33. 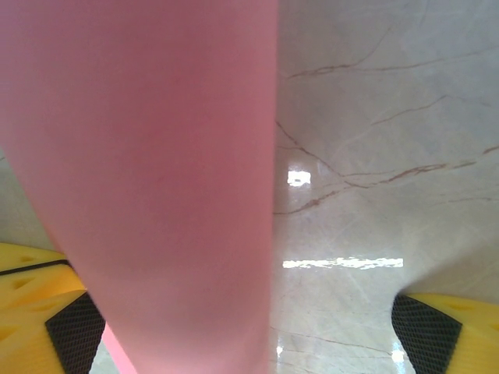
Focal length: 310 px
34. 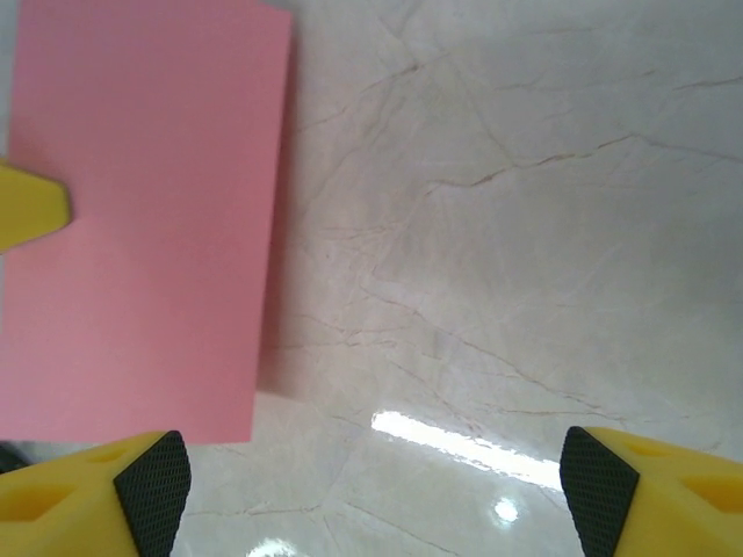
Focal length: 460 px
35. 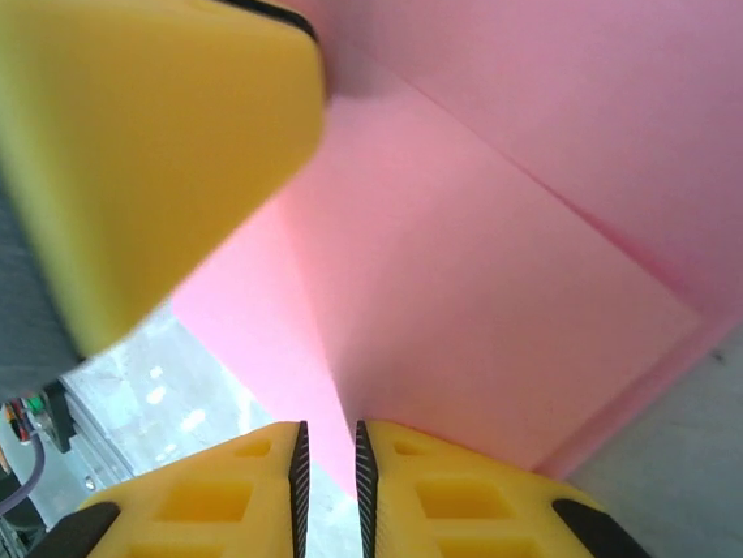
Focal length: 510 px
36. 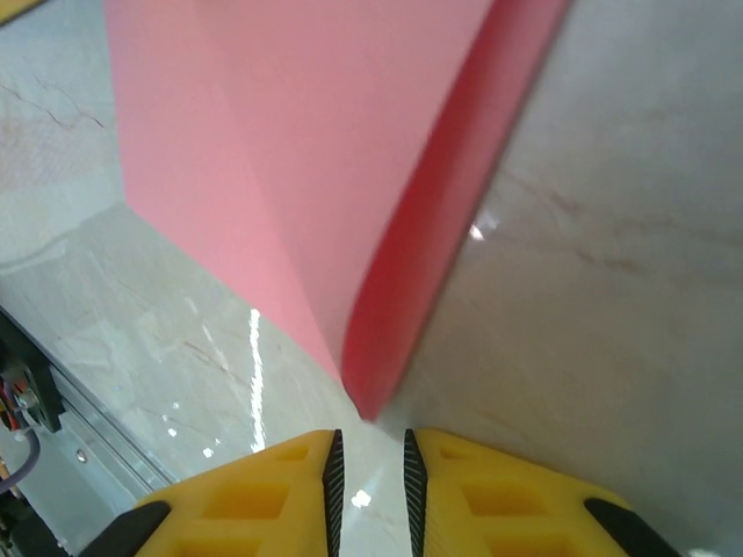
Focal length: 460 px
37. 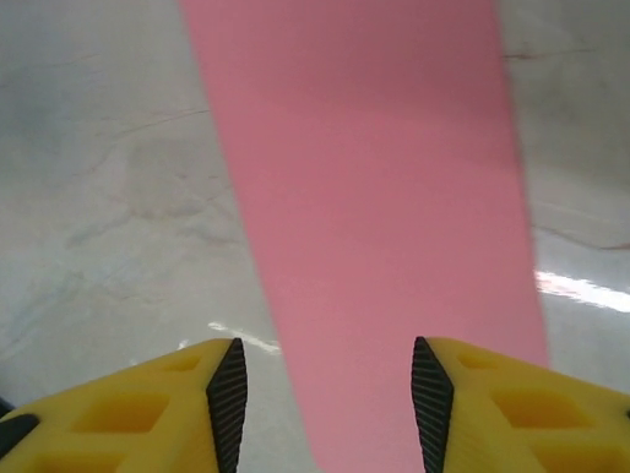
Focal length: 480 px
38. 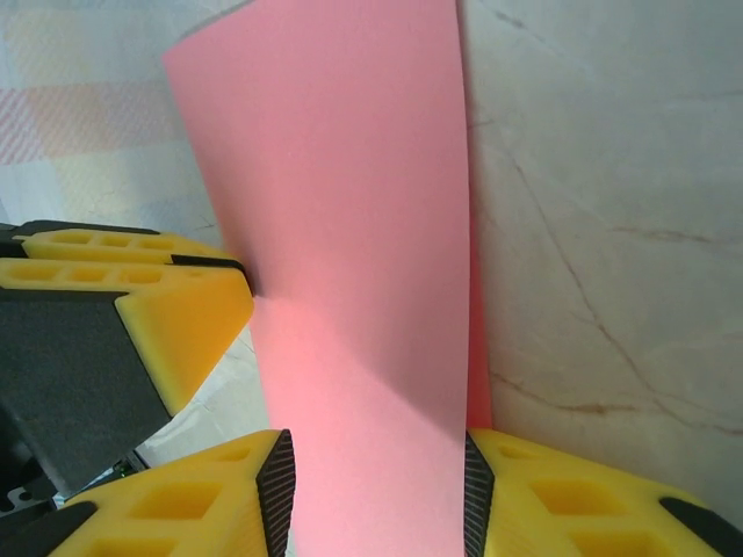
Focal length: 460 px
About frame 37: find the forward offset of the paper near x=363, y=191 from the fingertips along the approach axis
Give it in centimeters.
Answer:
6.7 cm
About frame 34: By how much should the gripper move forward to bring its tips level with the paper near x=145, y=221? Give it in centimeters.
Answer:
9.8 cm
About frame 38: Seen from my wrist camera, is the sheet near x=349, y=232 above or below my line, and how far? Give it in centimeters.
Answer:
3.7 cm up
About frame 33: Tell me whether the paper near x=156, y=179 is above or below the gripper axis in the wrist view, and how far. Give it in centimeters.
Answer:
3.9 cm up
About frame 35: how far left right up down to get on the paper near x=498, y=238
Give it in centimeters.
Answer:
2.1 cm right; 4.5 cm up
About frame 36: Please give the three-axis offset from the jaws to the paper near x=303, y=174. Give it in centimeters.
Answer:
1.3 cm left; 5.3 cm up; 1.5 cm forward
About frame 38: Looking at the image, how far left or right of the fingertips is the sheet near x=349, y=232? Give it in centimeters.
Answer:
0.5 cm left
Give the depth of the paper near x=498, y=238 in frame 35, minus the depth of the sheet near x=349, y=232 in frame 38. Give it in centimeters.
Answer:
-3.7 cm
